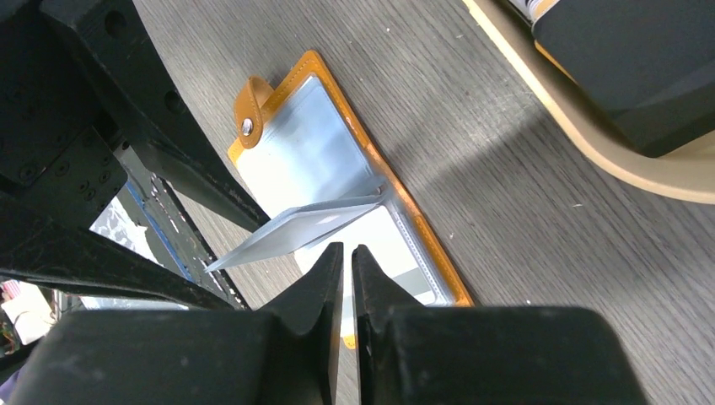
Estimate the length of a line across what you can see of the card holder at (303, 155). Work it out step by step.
True span: about 8.2 cm
Edge pixels: (257, 259), (392, 170)
Span in pixels = sqrt((392 - 257)^2 + (259 - 170)^2) = 162 px
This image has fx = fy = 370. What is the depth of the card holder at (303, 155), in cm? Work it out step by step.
Depth = focal length * true span / span in pixels = 370 * 8.2 / 162 = 18.7 cm
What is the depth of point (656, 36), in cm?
8.4
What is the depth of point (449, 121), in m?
0.157
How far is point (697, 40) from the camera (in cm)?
8.2
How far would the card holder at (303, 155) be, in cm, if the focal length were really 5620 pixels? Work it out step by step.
Depth = focal length * true span / span in pixels = 5620 * 8.2 / 162 = 284.5 cm
